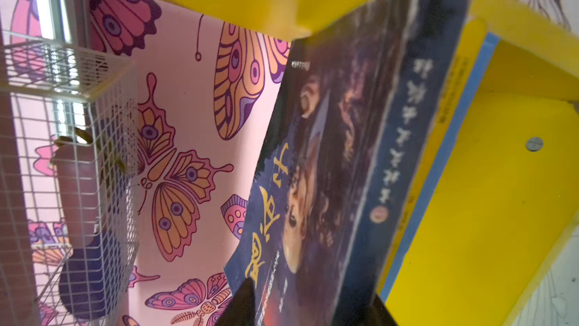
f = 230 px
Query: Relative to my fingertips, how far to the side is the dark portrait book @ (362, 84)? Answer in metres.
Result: 0.019 metres to the right
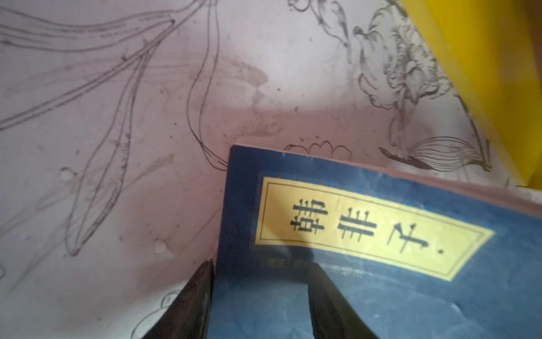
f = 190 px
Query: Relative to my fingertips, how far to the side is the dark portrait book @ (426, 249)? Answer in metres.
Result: 0.082 metres to the right
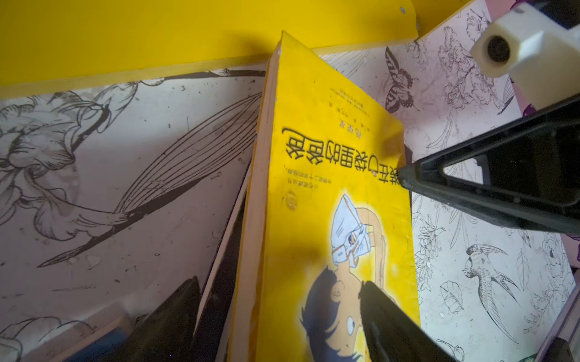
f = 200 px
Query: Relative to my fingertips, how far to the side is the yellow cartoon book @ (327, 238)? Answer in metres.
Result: 0.028 metres to the right
